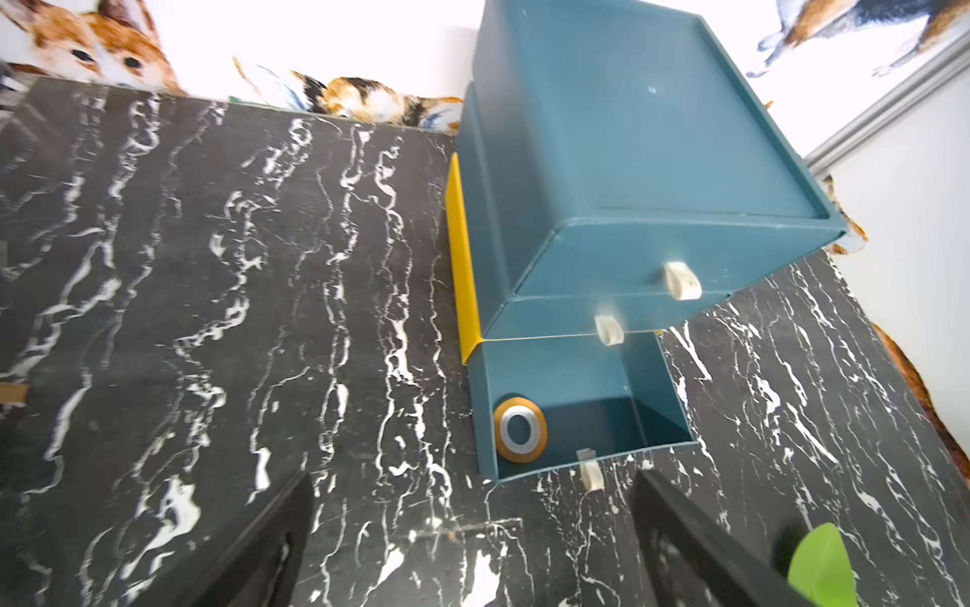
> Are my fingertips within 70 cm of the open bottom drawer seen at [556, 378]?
Yes
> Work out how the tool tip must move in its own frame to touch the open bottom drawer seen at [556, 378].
Right by 8.6 cm, down by 14.4 cm, forward by 21.8 cm
